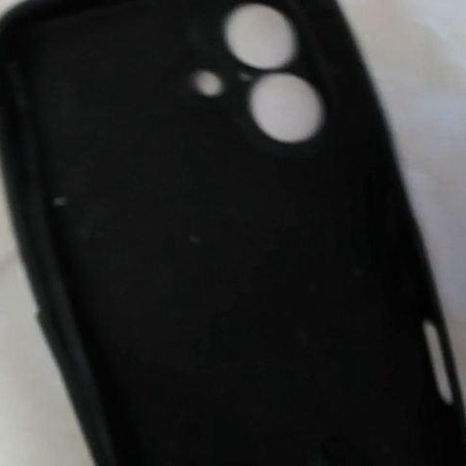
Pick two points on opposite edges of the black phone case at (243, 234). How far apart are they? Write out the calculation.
True size ~ 8.5 cm
Opposite edges: (32, 284), (405, 196)
Apparent size = sqrt((405 - 32)**2 + (284 - 196)**2) = 383 px
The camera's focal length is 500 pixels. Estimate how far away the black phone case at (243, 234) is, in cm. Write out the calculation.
Depth = focal length * true size / apparent size = 500 * 8.5 / 383 = 11.1 cm
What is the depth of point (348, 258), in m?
0.105
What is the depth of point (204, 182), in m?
0.102
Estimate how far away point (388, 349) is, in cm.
10.5
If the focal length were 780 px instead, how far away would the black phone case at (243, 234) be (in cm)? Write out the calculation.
Depth = focal length * true size / apparent size = 780 * 8.5 / 383 = 17.3 cm
